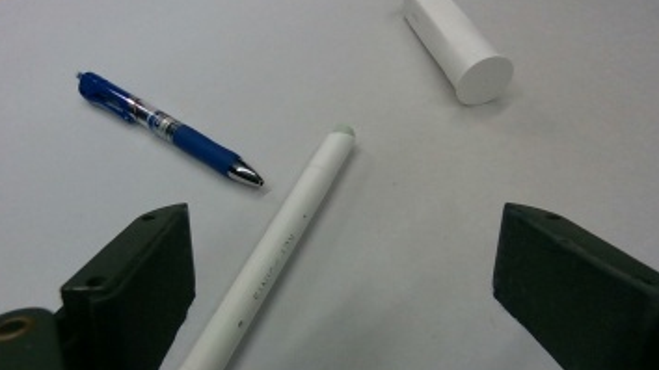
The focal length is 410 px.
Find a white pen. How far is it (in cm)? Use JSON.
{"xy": [289, 244], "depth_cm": 15.8}
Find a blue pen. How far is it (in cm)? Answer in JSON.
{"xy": [168, 131], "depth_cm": 19.9}
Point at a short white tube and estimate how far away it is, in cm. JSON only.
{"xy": [460, 39], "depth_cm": 19.6}
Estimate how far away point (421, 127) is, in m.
0.196
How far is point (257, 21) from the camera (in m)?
0.267
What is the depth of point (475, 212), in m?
0.165
